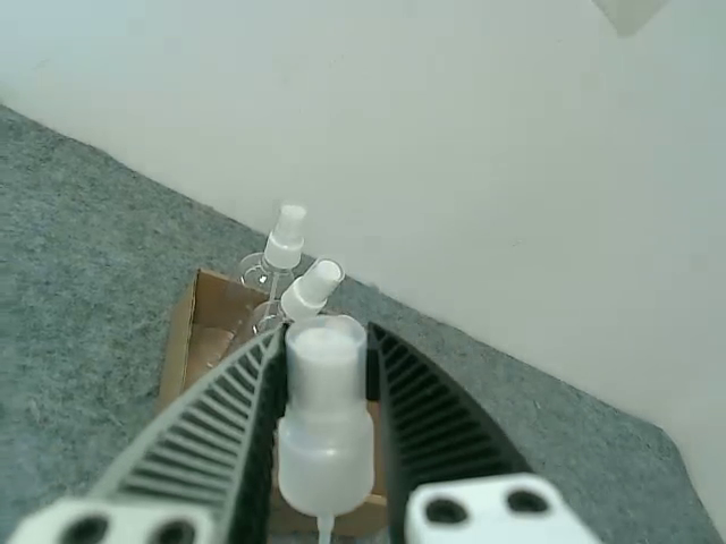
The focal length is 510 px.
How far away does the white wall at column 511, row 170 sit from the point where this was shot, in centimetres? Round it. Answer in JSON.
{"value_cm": 54}
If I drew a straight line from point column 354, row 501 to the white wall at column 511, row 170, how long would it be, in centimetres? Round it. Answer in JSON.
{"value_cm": 47}
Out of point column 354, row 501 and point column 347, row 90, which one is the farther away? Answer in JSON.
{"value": "point column 347, row 90"}
